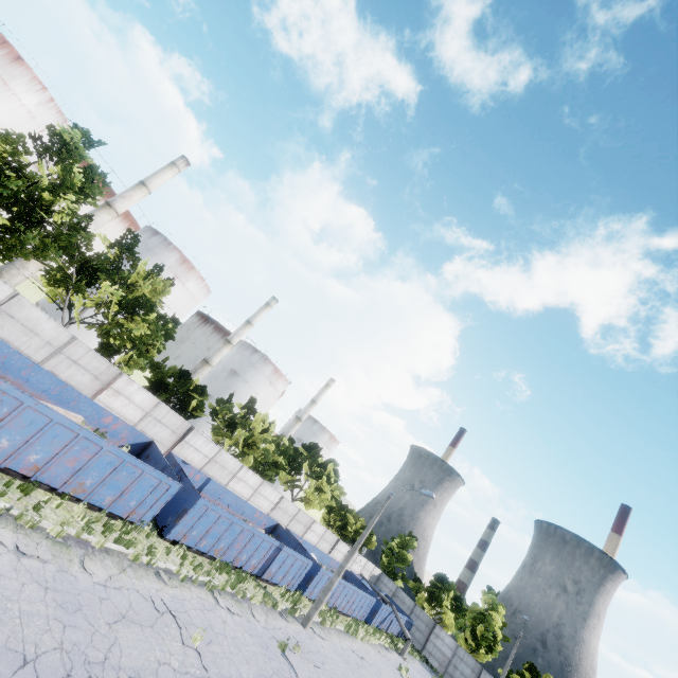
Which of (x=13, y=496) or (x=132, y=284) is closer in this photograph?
(x=13, y=496)

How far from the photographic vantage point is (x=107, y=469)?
12750 mm

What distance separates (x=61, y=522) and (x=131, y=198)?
4152cm

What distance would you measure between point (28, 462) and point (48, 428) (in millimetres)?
1228

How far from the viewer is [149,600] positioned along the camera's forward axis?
1098cm

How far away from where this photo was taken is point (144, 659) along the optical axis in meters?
8.83

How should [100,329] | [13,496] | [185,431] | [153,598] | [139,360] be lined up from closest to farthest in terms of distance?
1. [13,496]
2. [153,598]
3. [100,329]
4. [185,431]
5. [139,360]

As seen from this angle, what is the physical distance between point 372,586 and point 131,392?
108 ft

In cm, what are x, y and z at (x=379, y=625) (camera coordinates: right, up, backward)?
(397, -2790, -3300)

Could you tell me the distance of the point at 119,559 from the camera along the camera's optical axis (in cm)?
1158

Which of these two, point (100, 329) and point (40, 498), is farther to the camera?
point (100, 329)

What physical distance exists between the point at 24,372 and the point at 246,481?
16.9 metres

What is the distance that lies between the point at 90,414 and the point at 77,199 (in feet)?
36.5

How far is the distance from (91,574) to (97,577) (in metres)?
0.22

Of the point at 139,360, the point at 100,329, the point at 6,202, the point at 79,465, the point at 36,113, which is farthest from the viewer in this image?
the point at 36,113

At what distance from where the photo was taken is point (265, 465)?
3434cm

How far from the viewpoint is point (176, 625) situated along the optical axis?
35.9 feet

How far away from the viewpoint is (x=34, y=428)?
10.9 m

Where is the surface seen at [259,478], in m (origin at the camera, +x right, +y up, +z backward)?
(-6.42, -11.19, -27.22)

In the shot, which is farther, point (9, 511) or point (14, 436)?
point (14, 436)

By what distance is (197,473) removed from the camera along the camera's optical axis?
66.3ft

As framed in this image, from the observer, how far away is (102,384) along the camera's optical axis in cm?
1798

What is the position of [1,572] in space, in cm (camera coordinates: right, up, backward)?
(-779, -539, -783)
